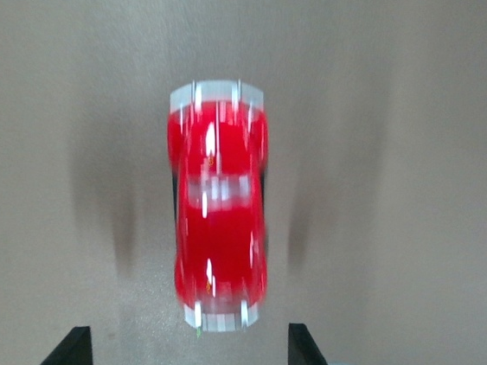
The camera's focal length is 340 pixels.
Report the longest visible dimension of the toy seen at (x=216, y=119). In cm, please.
Probably 11.3 centimetres.
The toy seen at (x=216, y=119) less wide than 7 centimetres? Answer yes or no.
yes
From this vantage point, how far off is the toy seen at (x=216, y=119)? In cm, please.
About 12.3 centimetres from the camera.
